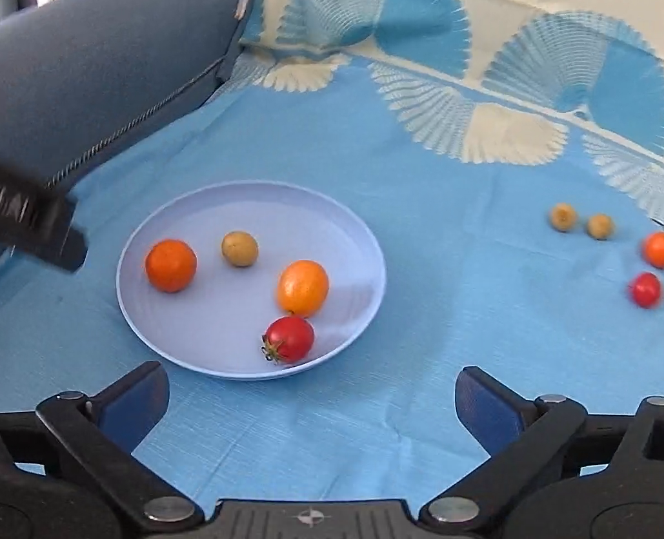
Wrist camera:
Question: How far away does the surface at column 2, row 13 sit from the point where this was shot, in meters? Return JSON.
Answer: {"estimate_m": 0.638}

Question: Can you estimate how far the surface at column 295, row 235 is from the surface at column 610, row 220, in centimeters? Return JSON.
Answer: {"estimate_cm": 29.9}

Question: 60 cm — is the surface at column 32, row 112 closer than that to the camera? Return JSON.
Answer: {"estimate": true}

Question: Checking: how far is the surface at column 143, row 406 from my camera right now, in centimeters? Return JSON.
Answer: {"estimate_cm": 10.9}

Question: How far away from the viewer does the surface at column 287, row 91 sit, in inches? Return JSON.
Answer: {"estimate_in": 21.6}

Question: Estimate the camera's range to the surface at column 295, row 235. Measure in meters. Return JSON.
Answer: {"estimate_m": 0.386}

